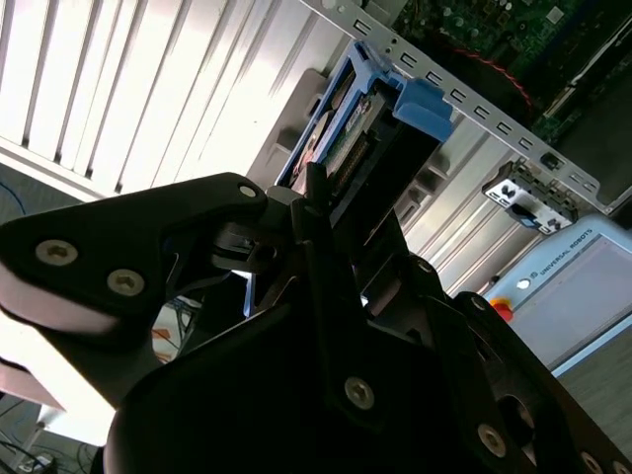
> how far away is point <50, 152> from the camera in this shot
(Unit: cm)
48.8
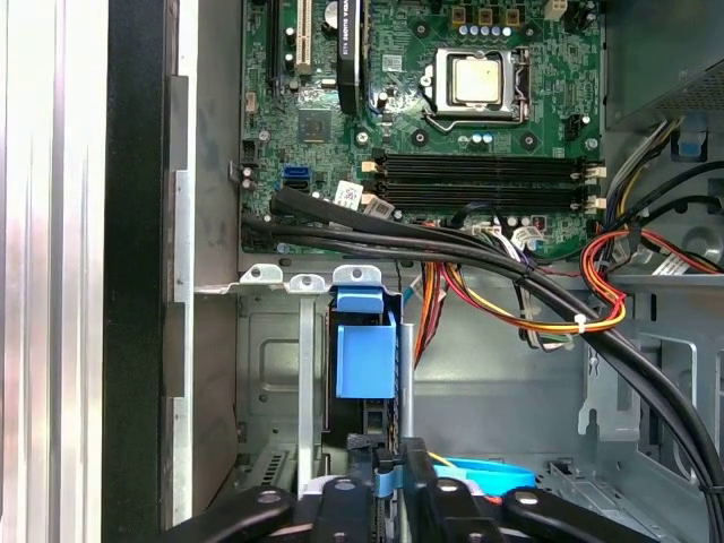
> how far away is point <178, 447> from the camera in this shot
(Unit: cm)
14.9
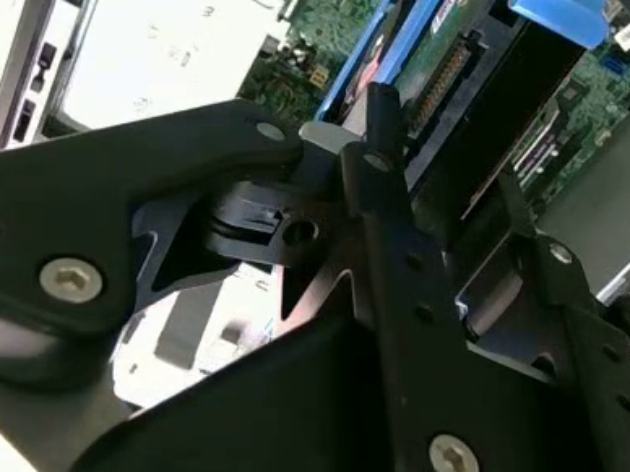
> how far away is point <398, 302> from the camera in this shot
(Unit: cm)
8.3
